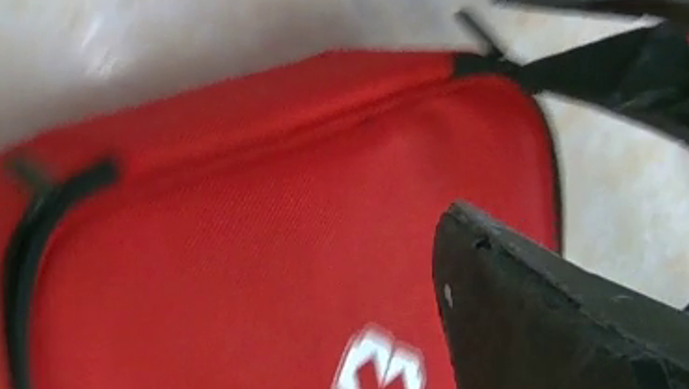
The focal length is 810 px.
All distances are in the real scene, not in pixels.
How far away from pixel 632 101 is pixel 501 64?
0.071 meters

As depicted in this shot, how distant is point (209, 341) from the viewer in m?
0.267

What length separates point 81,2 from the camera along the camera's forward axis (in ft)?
1.047

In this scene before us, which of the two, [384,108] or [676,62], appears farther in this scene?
[676,62]

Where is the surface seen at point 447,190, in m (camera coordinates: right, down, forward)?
(0.039, -0.002, 0.334)

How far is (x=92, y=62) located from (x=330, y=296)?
139mm

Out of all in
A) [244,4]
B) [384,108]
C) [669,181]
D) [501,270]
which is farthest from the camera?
[669,181]

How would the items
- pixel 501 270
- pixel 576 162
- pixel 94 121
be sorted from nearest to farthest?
pixel 501 270
pixel 94 121
pixel 576 162

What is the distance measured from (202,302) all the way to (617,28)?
0.395 metres

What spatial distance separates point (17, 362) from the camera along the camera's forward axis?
0.230 metres

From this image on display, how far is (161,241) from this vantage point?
0.823 ft

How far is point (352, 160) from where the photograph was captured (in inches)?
11.78

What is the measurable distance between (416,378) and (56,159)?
170 millimetres

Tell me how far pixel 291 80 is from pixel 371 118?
0.113 ft

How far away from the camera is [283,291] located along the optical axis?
284 millimetres

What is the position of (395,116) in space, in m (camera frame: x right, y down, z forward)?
(0.018, -0.030, 0.314)

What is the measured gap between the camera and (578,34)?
0.545 m

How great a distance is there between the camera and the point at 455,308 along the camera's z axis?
142 mm

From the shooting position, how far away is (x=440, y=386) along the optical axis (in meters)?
0.347

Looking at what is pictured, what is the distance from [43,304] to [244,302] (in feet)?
0.229

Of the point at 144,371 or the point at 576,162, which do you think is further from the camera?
the point at 576,162

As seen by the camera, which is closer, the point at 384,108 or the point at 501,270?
the point at 501,270

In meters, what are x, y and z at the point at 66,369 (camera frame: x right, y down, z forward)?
(-0.084, 0.053, 0.238)
